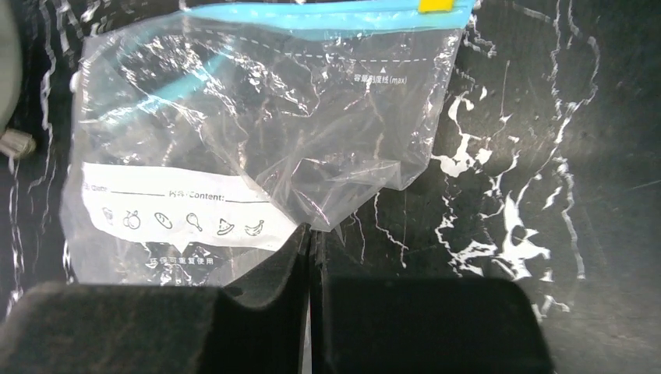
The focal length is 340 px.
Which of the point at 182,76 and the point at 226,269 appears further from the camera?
the point at 182,76

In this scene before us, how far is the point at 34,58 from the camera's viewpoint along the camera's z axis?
0.315m

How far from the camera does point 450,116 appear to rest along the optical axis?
17.1 centimetres

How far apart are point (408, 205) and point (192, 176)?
124 millimetres

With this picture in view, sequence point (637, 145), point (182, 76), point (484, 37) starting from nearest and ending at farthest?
point (637, 145) → point (484, 37) → point (182, 76)

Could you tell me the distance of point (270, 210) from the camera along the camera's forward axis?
7.39 inches

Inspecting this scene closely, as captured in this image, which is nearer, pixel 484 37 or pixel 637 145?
pixel 637 145

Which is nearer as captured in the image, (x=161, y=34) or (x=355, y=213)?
(x=355, y=213)

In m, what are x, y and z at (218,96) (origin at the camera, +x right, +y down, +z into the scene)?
(-0.068, -0.057, 0.205)

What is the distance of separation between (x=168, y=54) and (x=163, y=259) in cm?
12.9

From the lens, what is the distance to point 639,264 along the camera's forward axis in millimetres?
143

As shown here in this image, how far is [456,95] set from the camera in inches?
6.69

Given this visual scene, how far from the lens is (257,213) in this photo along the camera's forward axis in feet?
0.617

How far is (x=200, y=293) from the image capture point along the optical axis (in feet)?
0.110

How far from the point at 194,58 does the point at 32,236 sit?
272 millimetres

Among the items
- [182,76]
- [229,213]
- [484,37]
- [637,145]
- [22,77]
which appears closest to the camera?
[637,145]

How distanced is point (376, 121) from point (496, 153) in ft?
0.206

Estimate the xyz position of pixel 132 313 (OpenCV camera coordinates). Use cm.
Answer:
(-1.9, 1.2, 3.2)

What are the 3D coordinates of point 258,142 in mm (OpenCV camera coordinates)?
(-43, -28, 198)

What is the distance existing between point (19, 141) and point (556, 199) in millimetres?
415

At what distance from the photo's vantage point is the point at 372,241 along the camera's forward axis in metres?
0.190

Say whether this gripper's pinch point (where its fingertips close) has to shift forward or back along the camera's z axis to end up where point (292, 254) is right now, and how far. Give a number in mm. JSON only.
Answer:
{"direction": "back", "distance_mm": 48}

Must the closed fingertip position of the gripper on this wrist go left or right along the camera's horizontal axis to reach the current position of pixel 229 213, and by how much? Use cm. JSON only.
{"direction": "left", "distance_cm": 4.9}

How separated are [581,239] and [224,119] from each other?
0.644ft

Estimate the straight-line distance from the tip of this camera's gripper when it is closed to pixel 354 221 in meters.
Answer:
0.050

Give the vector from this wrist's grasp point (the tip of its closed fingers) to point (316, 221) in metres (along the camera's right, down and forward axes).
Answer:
(0.000, 0.000, 0.038)

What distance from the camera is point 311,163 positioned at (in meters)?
0.192
